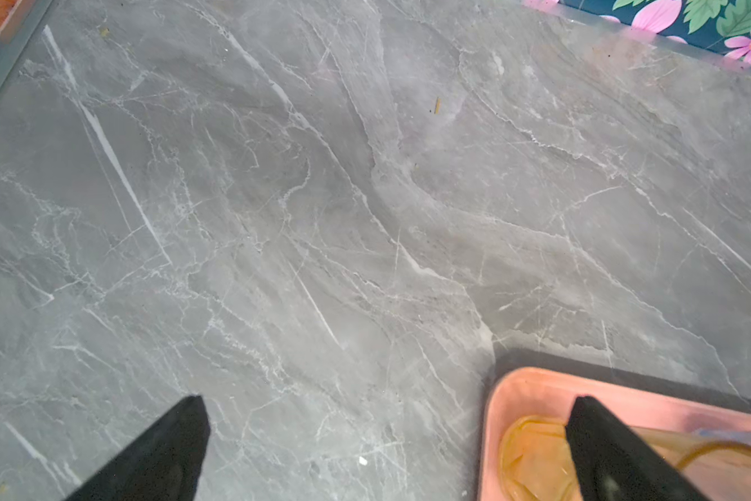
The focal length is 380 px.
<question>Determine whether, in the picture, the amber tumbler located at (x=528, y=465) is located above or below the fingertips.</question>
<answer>The amber tumbler located at (x=528, y=465) appears below the fingertips in the picture.</answer>
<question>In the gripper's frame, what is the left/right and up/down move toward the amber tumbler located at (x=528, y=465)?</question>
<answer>Shift 9.1 centimeters right and 16.6 centimeters down.</answer>
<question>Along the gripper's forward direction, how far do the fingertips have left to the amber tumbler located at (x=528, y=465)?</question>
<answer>Approx. 8.7 centimeters.</answer>
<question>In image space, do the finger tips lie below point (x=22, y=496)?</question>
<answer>No.</answer>
